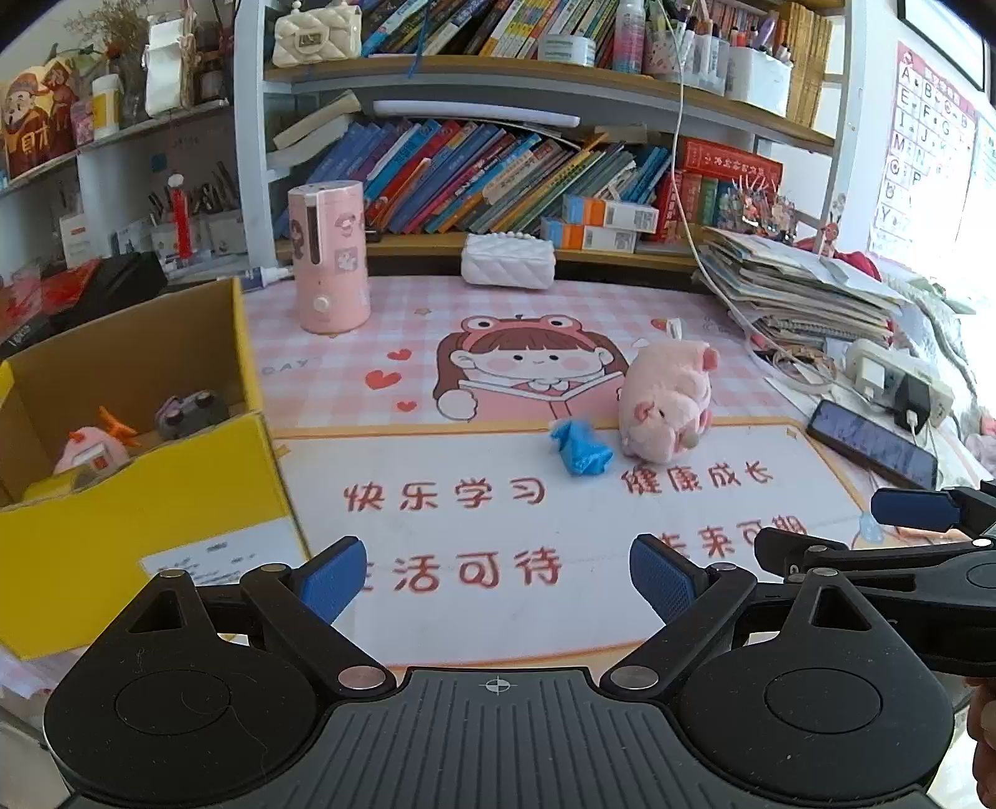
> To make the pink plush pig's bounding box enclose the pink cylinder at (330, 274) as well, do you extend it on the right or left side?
Left.
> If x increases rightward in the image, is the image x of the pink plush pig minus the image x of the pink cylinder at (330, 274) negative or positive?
Positive.
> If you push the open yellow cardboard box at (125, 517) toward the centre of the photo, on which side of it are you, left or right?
Left.
